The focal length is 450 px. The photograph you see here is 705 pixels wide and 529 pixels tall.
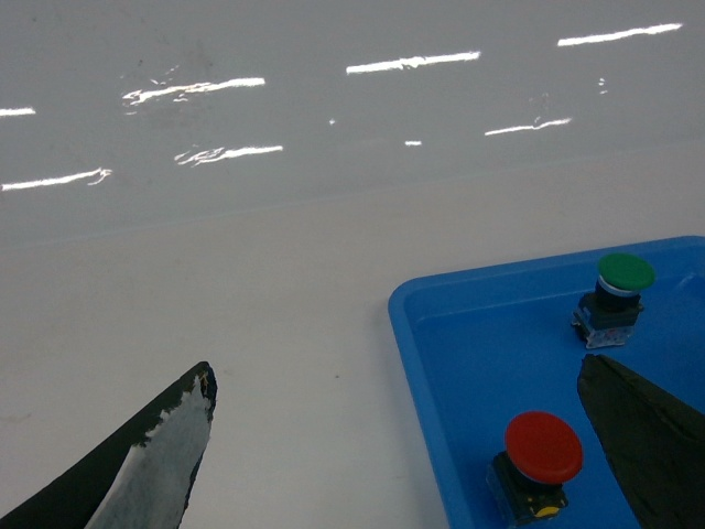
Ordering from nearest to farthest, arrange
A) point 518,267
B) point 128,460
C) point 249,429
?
point 128,460, point 249,429, point 518,267

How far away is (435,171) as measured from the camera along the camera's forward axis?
0.590m

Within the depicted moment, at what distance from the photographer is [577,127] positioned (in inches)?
23.72

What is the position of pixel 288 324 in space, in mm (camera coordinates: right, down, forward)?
(-70, 43, 407)

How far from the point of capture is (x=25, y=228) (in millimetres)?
522

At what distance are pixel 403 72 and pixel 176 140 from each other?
0.282 meters

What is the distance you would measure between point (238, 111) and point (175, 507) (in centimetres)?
51.2

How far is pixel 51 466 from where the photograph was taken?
0.319 m

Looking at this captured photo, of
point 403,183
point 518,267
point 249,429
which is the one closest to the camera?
point 249,429

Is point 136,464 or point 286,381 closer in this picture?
point 136,464

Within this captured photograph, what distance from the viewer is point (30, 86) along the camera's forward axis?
0.475m

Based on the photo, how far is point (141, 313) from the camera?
0.430m

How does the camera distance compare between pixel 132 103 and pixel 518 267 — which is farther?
pixel 132 103

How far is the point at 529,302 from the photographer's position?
1.322ft

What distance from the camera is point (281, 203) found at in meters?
0.569

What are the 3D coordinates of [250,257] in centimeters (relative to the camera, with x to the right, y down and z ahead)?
(-12.5, -2.2, 48.7)

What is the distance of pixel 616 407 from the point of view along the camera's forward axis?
0.091 meters

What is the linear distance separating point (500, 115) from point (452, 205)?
0.147 metres

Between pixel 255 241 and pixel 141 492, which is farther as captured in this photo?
pixel 255 241

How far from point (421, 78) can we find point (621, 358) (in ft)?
1.266

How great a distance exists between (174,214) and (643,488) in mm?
561

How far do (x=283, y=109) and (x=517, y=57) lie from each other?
298 mm

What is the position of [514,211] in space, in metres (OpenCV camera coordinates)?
(0.176, -0.078, 0.525)
